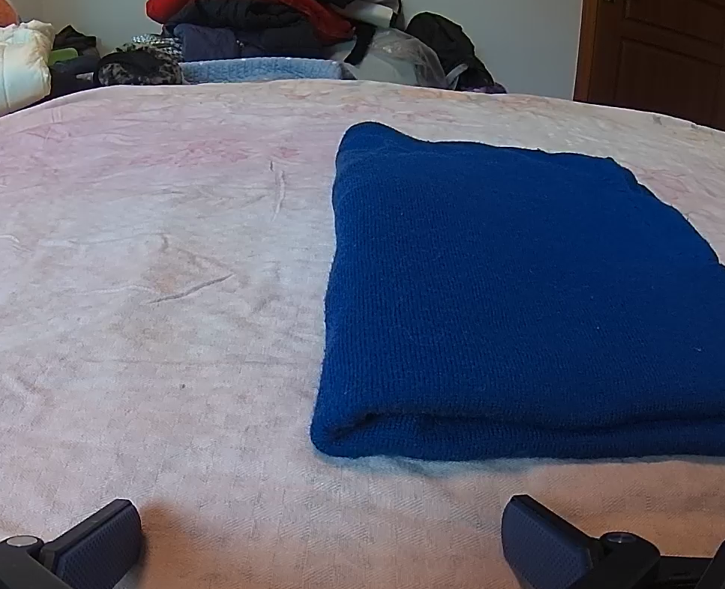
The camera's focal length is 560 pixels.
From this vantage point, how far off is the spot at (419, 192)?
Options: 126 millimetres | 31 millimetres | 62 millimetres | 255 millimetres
255 millimetres
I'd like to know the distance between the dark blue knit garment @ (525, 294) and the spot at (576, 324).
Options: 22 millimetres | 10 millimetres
22 millimetres
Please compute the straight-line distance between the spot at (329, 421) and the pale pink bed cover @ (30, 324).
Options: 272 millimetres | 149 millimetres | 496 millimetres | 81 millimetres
149 millimetres
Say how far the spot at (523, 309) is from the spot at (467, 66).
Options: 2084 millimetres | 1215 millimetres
2084 millimetres
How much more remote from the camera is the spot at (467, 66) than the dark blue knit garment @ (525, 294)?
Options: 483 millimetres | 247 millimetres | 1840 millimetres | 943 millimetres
1840 millimetres
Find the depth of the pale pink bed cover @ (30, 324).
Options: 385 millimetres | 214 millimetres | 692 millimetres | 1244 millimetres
214 millimetres
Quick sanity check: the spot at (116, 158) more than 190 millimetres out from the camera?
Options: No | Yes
Yes
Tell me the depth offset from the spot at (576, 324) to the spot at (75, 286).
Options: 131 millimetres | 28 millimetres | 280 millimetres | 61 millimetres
61 millimetres
